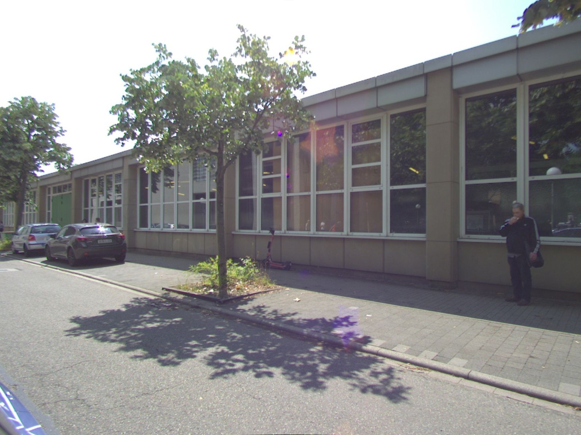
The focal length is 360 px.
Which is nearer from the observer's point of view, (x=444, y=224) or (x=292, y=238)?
(x=444, y=224)

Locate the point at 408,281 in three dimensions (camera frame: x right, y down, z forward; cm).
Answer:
(279, 146, 855)

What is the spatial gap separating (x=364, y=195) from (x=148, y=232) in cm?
1167

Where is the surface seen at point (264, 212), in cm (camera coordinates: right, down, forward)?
(-87, -17, 1222)

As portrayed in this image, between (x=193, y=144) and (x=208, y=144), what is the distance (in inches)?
49.6

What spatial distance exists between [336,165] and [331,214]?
1.36 metres

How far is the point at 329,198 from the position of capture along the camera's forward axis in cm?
1033

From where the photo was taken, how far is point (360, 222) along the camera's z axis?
974cm

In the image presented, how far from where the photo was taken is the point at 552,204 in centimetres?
705

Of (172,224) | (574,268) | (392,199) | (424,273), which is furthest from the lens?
(172,224)

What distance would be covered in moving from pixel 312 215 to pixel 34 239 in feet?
43.4

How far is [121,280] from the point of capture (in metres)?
9.77

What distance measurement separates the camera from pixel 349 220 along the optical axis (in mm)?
9776

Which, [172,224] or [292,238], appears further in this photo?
[172,224]

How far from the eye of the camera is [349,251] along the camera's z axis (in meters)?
9.60

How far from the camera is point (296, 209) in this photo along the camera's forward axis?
1122 cm

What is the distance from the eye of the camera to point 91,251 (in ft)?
40.3

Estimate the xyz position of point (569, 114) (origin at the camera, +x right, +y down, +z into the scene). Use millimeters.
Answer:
(5856, -2101, 7573)

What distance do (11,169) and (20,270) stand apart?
9.05m

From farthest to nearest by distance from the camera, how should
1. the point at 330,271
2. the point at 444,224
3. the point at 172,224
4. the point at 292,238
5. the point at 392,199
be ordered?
the point at 172,224
the point at 292,238
the point at 330,271
the point at 392,199
the point at 444,224

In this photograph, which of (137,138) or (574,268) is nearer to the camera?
(574,268)

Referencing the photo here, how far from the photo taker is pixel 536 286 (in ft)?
20.5

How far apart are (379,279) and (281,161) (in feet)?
15.7
